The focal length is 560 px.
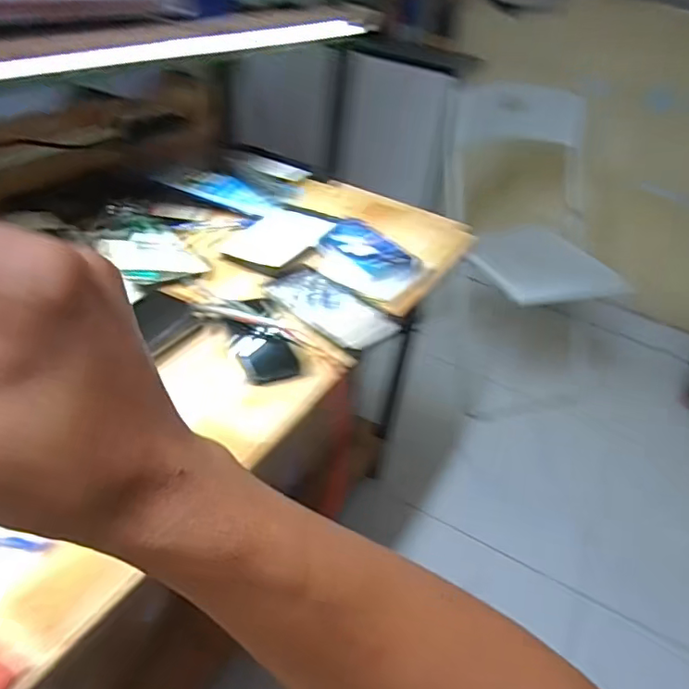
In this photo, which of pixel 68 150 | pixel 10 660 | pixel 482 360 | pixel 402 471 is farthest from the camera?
pixel 482 360

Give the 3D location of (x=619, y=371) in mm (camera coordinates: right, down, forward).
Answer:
(914, 91, 1866)

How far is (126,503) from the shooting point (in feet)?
0.536

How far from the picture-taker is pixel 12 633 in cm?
38.6

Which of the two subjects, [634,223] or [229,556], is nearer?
[229,556]

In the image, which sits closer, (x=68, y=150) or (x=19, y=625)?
(x=19, y=625)

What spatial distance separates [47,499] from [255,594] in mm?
75

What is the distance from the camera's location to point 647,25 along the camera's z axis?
5.625ft

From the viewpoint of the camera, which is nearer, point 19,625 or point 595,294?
point 19,625

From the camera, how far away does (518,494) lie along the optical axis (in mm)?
1761

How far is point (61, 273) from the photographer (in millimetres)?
147

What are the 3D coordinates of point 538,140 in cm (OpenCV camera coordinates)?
(57.3, -60.3, 165.5)

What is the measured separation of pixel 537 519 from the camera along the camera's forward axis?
1740mm

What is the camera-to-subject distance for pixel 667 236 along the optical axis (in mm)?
1908

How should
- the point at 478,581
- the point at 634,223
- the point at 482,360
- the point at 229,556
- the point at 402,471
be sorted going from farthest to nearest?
the point at 634,223 > the point at 482,360 > the point at 402,471 > the point at 478,581 > the point at 229,556

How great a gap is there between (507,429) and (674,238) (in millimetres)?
865

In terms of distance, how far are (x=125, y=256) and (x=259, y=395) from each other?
295 millimetres

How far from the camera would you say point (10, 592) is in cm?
40.7

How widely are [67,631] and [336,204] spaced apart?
784mm

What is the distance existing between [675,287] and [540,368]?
0.573 m

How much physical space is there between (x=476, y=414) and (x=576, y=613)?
2.318 ft

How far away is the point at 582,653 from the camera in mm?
1131

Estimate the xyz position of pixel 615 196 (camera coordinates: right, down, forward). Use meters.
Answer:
(0.963, -0.525, 1.992)
